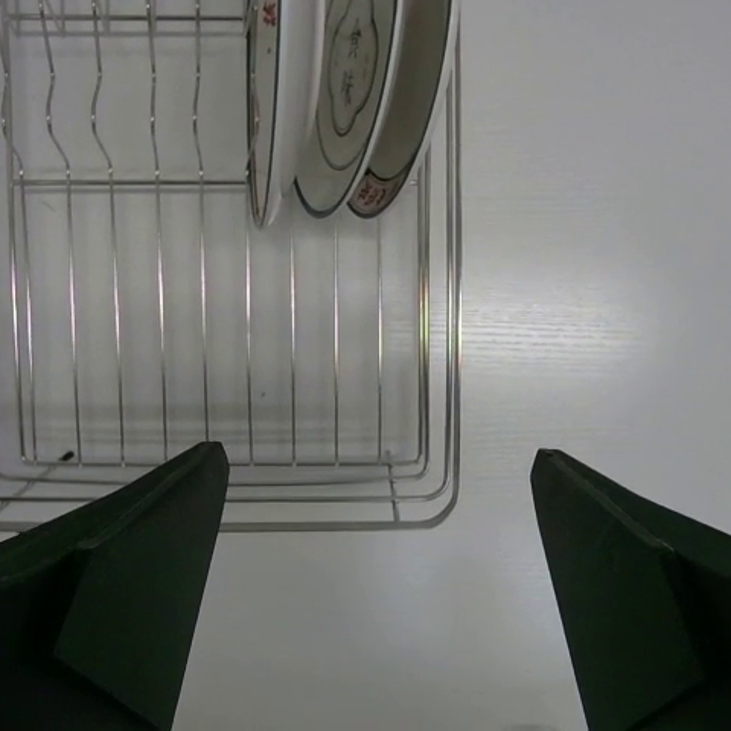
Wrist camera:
Relative to the end effector, the rack seen at column 111, row 320 falls on the left.
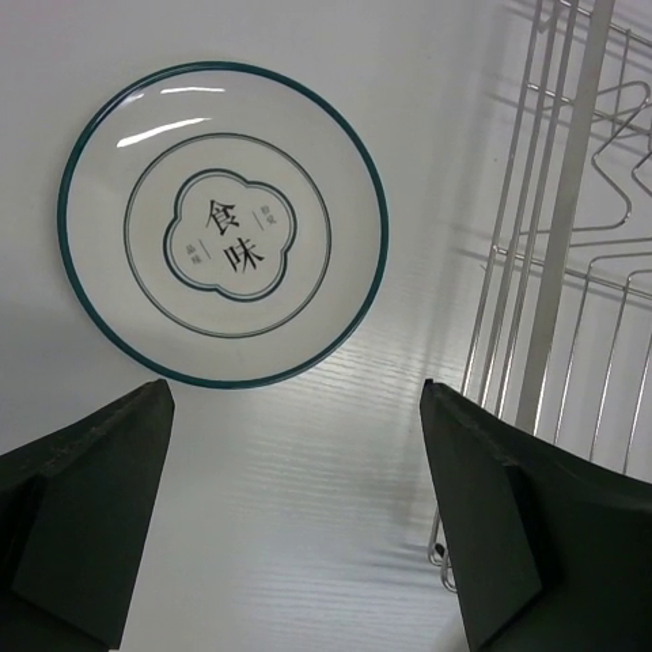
Relative to the end effector, the rack seen at column 609, row 332 falls on the right.
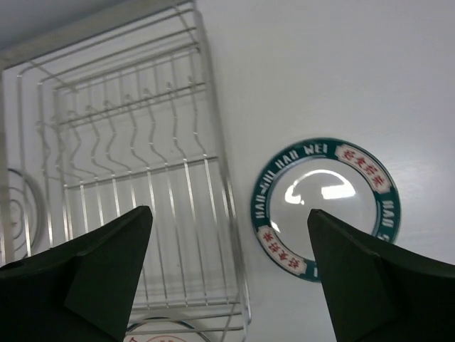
Relative to the end effector, the rack seen at column 112, row 122 falls on the left.
